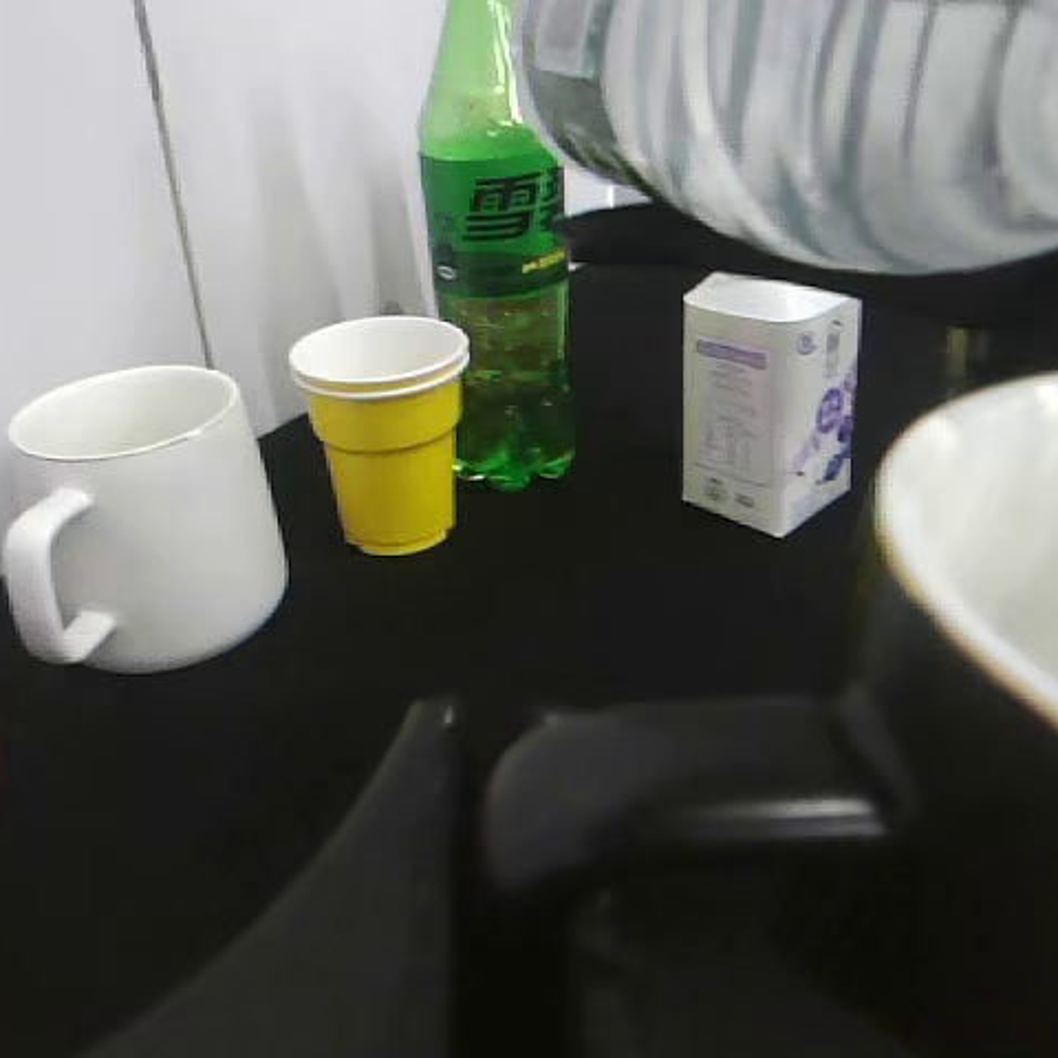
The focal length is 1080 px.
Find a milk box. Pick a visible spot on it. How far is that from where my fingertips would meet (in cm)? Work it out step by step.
Where the fingertips would meet: pixel (490, 778), depth ≈ 12.0 cm
Milk box: pixel (770, 347), depth ≈ 40.6 cm
Forward = object depth - fingertip depth = 40.6 - 12.0 = 28.6 cm
Right of the fingertips ≈ 11.0 cm
Down from the fingertips ≈ -8.6 cm
Straight-line distance = √(forward² + right² + down²) = √(28.6² + 11.0² + (-8.6)²) = 31.8 cm
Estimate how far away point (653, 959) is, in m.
0.07
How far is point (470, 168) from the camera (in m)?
0.44
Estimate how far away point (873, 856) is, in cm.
7.6
